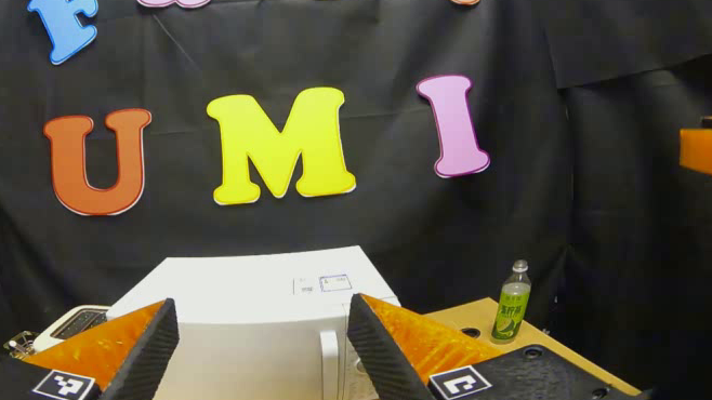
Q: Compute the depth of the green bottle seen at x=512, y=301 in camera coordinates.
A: 57.9 cm
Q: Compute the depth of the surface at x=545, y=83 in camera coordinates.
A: 86.2 cm
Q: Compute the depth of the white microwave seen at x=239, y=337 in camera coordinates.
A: 38.9 cm
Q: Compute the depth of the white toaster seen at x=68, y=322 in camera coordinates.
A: 41.7 cm
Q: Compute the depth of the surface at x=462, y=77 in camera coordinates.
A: 84.1 cm
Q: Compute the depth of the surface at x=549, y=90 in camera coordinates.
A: 86.4 cm
